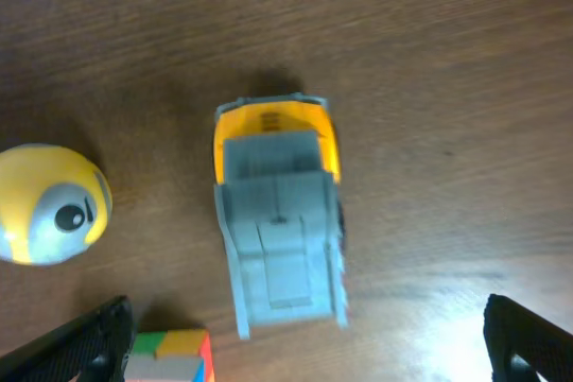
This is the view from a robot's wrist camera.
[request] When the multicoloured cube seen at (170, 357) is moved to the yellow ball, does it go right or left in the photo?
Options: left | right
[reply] left
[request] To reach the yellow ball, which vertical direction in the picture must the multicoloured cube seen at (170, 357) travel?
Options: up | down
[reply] up
